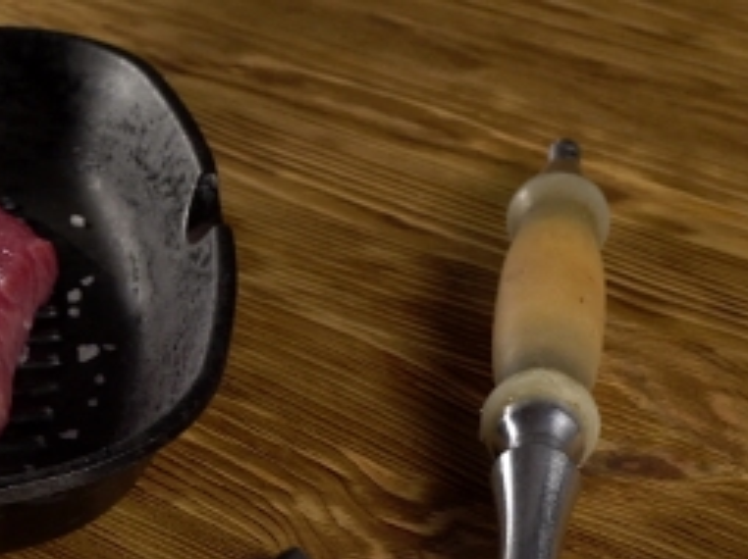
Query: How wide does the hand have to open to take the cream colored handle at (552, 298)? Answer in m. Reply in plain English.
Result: I'd estimate 0.026 m.
